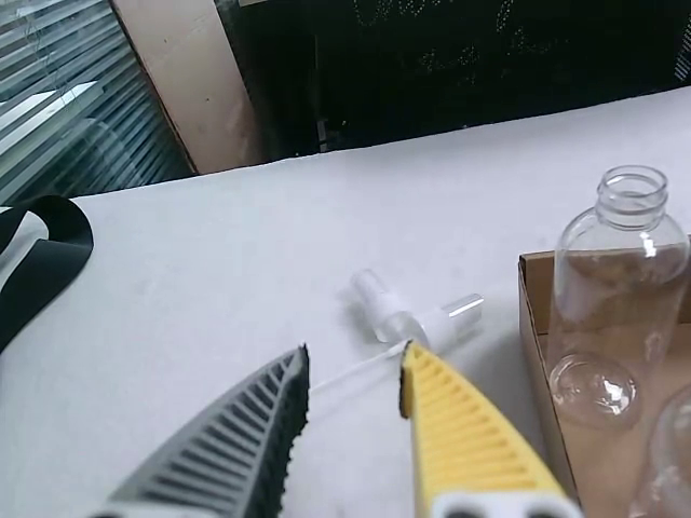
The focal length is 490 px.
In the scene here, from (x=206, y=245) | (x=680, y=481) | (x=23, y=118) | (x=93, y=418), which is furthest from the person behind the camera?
(x=23, y=118)

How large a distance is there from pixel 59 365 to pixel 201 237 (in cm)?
14.3

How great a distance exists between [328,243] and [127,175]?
79.8 cm

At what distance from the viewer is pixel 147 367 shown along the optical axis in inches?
12.30

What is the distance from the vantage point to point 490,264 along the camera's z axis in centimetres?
31.4

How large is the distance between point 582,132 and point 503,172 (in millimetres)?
82

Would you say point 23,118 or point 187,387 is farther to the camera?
point 23,118

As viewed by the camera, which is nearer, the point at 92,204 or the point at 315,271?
the point at 315,271

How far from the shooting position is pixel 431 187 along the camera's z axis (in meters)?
0.396

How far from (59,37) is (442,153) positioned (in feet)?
2.778

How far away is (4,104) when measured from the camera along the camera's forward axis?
2.591 ft

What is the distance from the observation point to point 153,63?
42.63 inches

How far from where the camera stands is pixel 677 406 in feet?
0.716

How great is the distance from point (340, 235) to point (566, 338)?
0.205 meters

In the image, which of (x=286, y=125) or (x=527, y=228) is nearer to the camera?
(x=527, y=228)

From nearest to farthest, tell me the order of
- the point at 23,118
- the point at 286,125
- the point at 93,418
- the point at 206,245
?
the point at 93,418
the point at 206,245
the point at 23,118
the point at 286,125

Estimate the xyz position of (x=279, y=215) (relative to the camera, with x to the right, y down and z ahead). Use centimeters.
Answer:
(-5.7, -3.9, 41.6)

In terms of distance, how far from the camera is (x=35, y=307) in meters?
0.384

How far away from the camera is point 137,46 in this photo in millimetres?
1055

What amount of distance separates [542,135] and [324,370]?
0.929 feet

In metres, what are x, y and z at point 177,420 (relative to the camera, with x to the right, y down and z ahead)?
(-0.095, 0.090, 0.275)

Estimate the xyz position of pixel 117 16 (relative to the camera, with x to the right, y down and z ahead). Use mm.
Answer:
(-484, -516, 1034)

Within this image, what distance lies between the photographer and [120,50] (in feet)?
3.468
